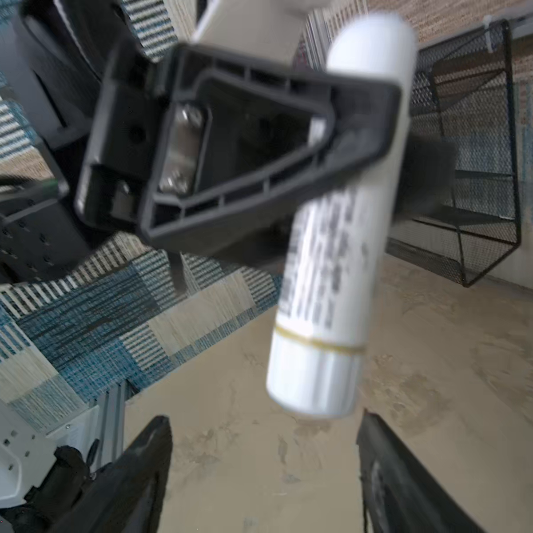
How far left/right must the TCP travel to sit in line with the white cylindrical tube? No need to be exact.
Just about 2 cm to the right.
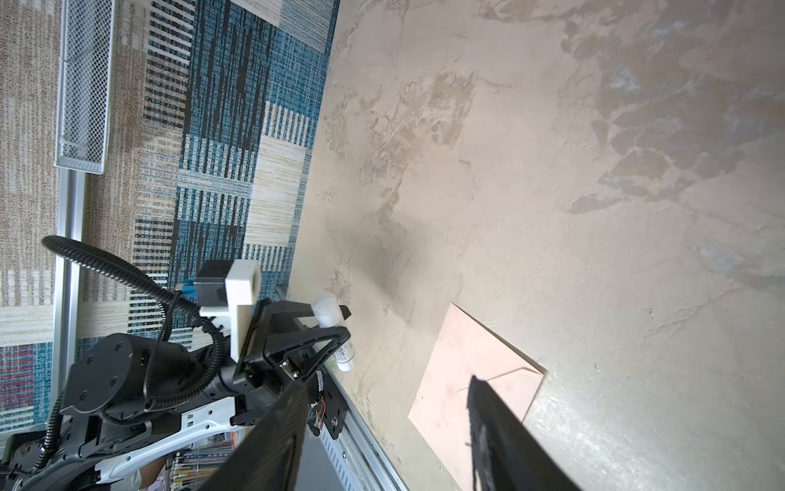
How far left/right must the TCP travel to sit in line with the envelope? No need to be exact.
Just about 9 cm to the right.
